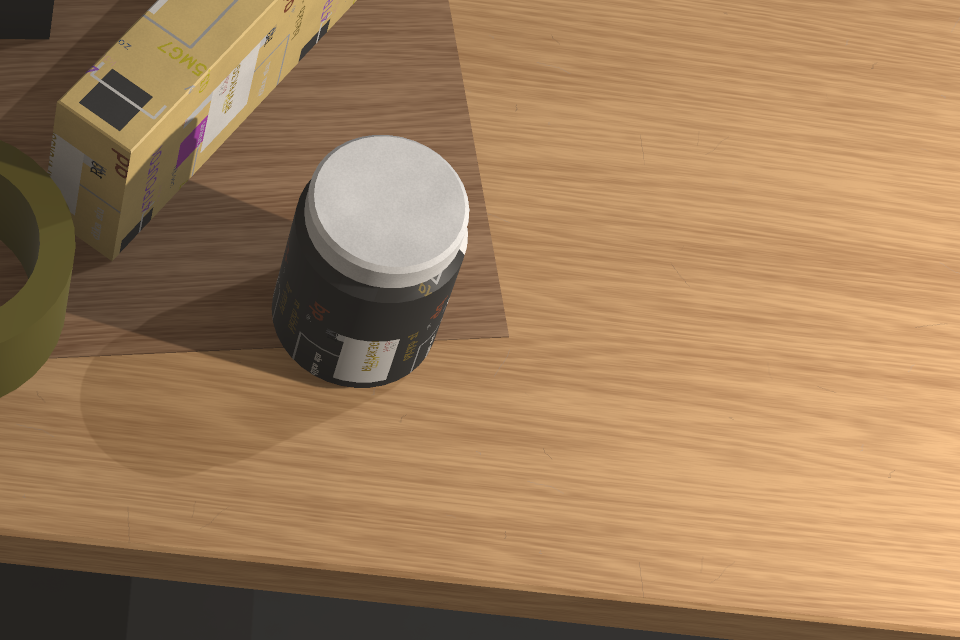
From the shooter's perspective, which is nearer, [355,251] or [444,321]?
[355,251]

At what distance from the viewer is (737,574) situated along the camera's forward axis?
1312 mm

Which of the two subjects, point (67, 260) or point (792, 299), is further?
point (792, 299)

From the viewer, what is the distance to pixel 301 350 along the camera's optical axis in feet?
4.281

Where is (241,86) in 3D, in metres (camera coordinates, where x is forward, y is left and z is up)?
(1.338, 0.100, 0.098)

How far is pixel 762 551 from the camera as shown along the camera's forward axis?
1.320 meters

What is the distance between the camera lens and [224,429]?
1301 millimetres

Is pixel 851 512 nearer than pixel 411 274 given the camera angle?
No

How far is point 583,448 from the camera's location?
1328 mm

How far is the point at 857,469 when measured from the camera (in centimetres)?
134.8

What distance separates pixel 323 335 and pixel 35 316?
0.116 m

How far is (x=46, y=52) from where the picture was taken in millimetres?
1374

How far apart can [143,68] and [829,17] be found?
0.351 metres

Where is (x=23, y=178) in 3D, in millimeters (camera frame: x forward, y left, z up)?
(1284, 184, 57)

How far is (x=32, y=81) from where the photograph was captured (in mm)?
1365

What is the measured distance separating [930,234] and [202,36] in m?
0.344

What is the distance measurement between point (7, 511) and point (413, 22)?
30.2 cm
